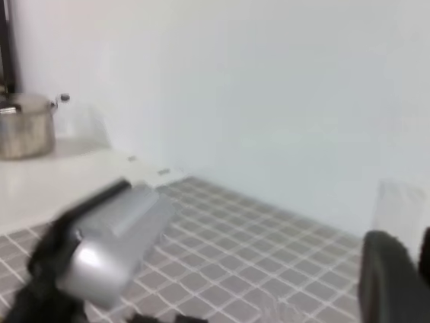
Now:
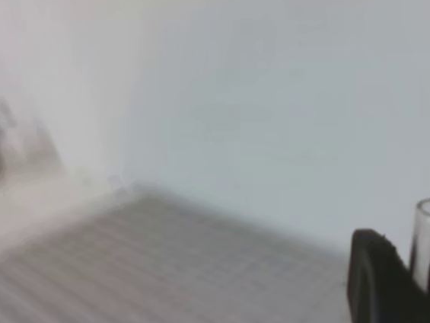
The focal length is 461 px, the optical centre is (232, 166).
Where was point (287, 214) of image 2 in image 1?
[333, 197]
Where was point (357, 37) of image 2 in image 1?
[429, 25]
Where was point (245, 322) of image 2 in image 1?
[291, 295]
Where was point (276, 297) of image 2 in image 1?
[321, 275]
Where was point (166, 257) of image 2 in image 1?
[211, 227]
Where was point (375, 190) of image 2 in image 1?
out of view
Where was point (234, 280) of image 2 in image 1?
[278, 255]
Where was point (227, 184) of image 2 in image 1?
[275, 163]
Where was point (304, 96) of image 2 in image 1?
[366, 80]
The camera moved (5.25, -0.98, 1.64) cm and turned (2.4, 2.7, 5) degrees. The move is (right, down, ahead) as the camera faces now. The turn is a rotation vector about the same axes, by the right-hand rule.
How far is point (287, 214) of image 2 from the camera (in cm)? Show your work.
Match in image 1: (333, 197)
Lens distortion: small
Without the rotation = (333, 197) rotated by (-2.4, -2.7, -5) degrees = (314, 208)
Disparity in x = 314 - 287 = 27 px
Pixels from centre = 314 - 232 = 82 px
Depth = (focal length * move right - pixels from centre * move ahead) / disparity = (461 * 5.25 - 82 * 1.64) / 27 = (2420.25 - 134.48) / 27 = 2285.77 / 27 = 84.7 cm
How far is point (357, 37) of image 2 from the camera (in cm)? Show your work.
Match in image 1: (429, 25)
Lens distortion: small
Without the rotation = (429, 25) rotated by (-2.4, -2.7, -5) degrees = (390, 33)
Disparity in x = 390 - 357 = 33 px
Pixels from centre = 390 - 232 = 158 px
Depth = (focal length * move right - pixels from centre * move ahead) / disparity = (461 * 5.25 - 158 * 1.64) / 33 = (2420.25 - 259.12) / 33 = 2161.13 / 33 = 65.5 cm
